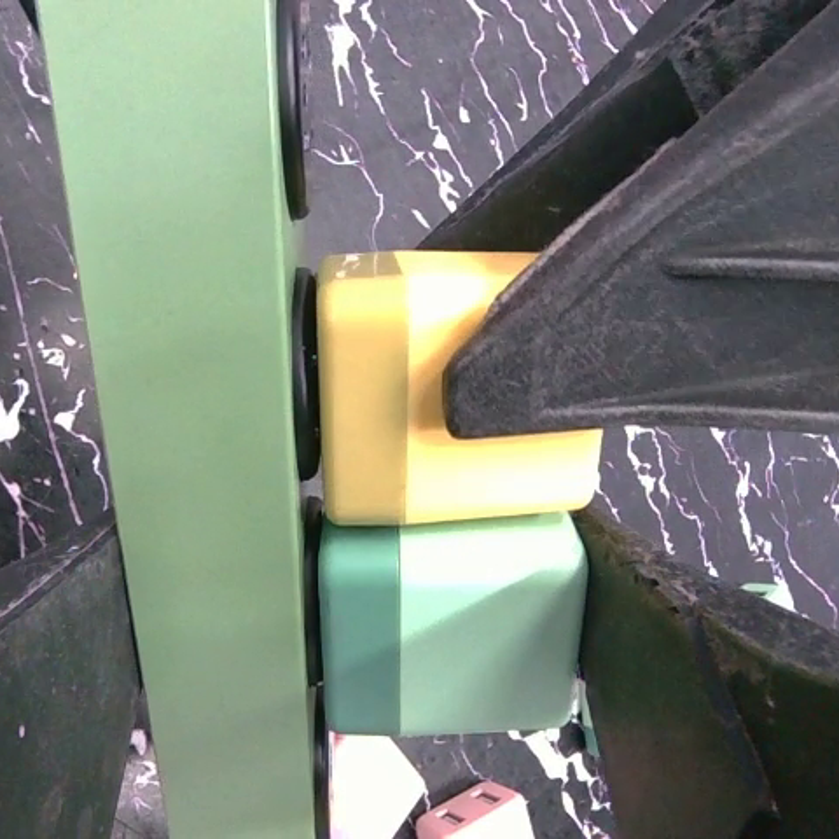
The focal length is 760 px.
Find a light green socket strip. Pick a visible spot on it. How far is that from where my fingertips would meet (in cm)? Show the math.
Where the fingertips would meet: at (362, 517), depth ~ 14.9 cm
Light green socket strip: at (158, 62), depth ~ 8.6 cm
Ahead = object depth - fingertip depth = 8.6 - 14.9 = -6.3 cm
Right of the fingertips ~ -2.2 cm
Down from the fingertips ~ -5.9 cm
Distance = sqrt(ahead**2 + right**2 + down**2) = sqrt((-6.3)**2 + (-2.2)**2 + (-5.9)**2) = 8.9 cm
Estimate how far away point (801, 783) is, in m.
0.067
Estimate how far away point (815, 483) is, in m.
0.463
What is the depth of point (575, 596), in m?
0.121
